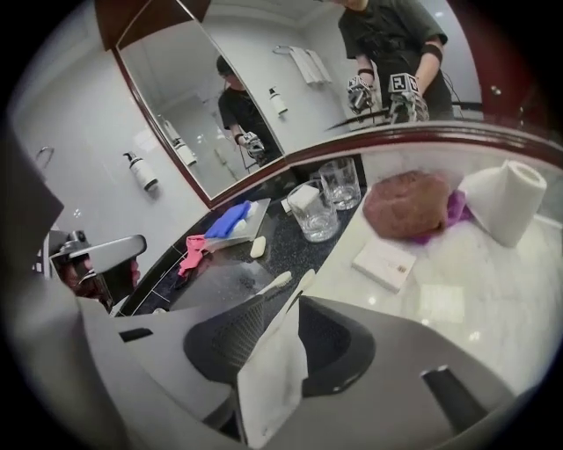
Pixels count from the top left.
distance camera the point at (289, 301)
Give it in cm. Close to 18 cm.
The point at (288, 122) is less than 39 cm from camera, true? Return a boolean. False
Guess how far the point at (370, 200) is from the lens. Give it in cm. Its depth is about 23 cm.
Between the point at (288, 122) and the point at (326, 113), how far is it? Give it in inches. Straight line: 22 in.
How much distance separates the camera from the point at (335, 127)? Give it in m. About 1.04 m.
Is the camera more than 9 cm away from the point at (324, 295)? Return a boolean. True
